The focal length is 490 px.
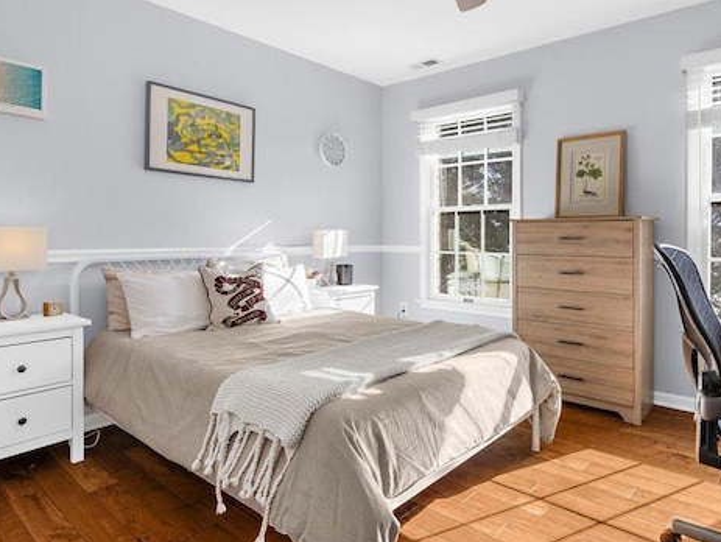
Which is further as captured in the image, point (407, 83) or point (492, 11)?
point (407, 83)

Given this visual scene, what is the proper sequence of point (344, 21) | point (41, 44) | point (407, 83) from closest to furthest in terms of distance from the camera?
point (41, 44) < point (344, 21) < point (407, 83)

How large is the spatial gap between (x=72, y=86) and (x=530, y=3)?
9.44 feet

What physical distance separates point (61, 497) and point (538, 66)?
4.03 meters

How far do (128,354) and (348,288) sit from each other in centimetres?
187

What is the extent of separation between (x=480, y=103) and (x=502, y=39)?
1.74ft

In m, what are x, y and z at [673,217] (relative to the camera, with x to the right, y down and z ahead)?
(2.11, -0.36, 3.10)

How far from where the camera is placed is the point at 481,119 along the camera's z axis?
416 cm

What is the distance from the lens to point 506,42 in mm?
3713

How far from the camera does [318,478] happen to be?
151cm

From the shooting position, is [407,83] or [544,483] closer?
[544,483]

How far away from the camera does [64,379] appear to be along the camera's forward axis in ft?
8.62

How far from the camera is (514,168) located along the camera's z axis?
3.91m

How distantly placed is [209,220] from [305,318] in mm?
1048

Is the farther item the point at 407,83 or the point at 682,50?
the point at 407,83

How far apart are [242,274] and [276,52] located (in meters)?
1.96

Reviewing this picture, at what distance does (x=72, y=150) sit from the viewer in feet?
9.82

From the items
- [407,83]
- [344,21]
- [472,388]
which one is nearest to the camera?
[472,388]

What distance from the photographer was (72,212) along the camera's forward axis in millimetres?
3008

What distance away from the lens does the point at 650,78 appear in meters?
3.14

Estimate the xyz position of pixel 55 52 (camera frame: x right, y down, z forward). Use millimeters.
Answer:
(-1725, -1255, 2897)

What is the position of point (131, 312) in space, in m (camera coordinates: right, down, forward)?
(-1.23, 0.22, 2.81)

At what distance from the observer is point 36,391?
254 centimetres
